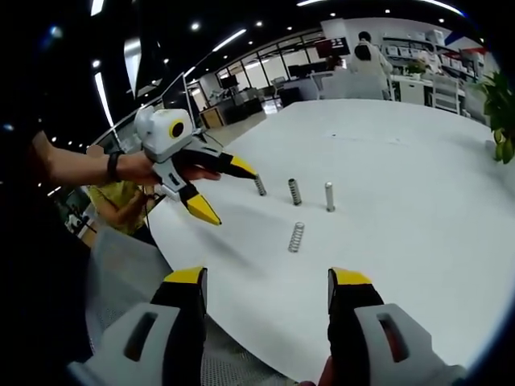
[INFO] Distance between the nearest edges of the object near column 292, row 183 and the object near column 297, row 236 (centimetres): 4.6
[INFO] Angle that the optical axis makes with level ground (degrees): 35
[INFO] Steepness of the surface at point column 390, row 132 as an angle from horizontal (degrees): 0
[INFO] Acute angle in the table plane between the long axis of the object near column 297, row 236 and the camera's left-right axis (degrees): 67
